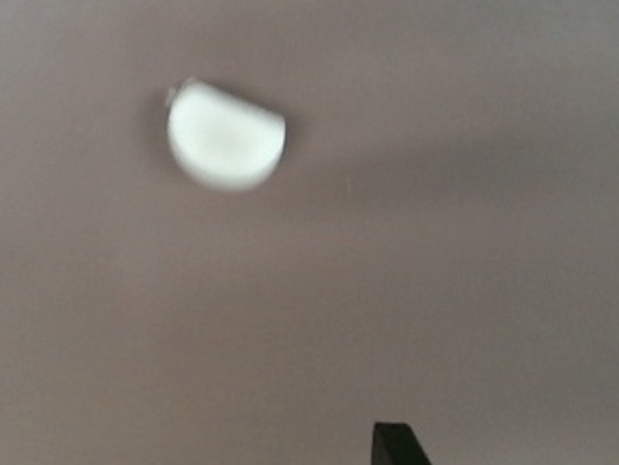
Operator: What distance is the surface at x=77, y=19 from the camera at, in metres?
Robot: 0.371m.
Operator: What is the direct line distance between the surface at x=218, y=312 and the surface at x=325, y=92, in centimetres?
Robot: 14.3cm.
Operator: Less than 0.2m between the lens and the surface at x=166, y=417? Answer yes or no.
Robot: No.
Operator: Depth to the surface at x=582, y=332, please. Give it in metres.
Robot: 0.480m.
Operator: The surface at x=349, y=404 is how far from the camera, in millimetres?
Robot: 469mm.
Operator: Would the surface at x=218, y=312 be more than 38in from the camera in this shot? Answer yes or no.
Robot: No.
